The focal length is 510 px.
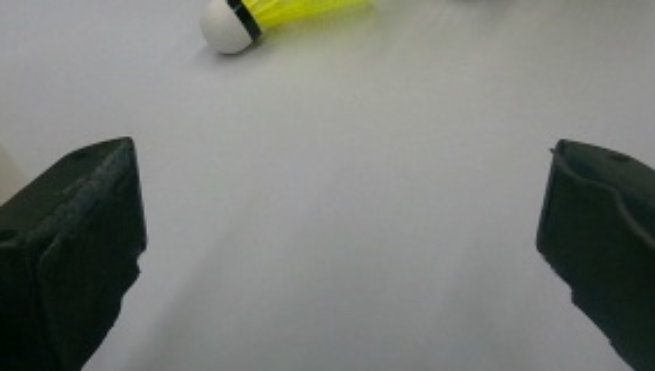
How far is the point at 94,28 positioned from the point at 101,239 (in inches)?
10.09

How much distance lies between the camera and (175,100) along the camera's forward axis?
23.0 cm

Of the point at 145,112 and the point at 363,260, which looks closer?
the point at 363,260

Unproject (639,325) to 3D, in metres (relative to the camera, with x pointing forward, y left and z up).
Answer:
(0.075, -0.046, -0.021)

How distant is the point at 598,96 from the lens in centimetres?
19.0

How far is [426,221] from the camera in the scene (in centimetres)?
16.3

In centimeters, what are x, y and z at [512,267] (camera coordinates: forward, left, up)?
(14.7, -5.3, -2.4)

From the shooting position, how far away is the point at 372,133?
0.642 ft

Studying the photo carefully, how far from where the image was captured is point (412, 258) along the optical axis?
15.4cm

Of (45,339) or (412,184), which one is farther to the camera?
(412,184)

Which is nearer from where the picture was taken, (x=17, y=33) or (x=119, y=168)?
(x=119, y=168)

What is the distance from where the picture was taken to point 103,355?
14.6cm

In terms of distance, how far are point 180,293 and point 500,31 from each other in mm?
176

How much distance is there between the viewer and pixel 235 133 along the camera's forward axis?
20.8 cm

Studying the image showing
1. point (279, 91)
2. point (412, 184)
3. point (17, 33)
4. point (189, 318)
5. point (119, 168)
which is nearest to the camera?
point (119, 168)

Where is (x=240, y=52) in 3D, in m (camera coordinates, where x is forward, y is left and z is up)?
(0.251, 0.044, 0.067)

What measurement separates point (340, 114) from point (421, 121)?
33 mm

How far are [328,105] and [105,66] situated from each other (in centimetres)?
13.2

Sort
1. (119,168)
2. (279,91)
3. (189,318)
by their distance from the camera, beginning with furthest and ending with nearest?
(279,91), (189,318), (119,168)

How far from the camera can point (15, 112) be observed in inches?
9.66

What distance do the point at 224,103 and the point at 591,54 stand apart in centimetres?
15.5

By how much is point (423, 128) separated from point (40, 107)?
0.19 m

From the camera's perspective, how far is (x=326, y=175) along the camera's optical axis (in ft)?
0.60
